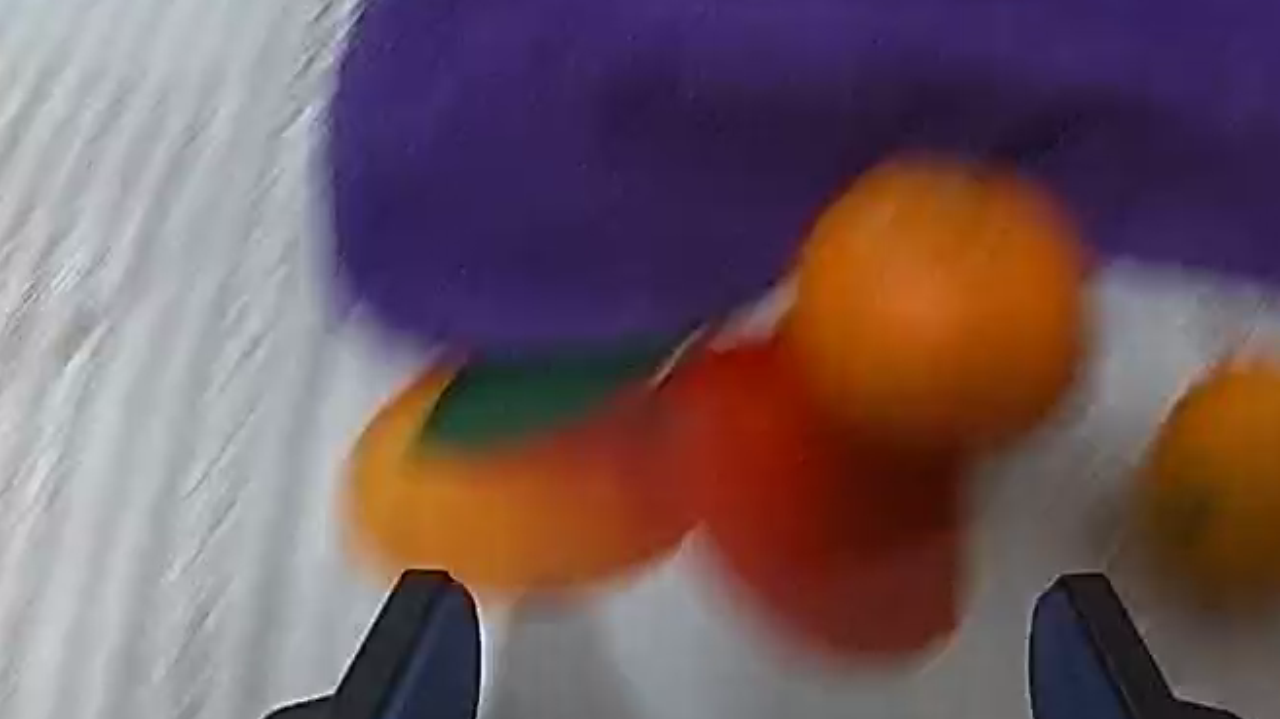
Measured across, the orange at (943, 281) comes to 0.040 meters.
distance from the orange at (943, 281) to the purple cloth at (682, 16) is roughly 0.048 meters
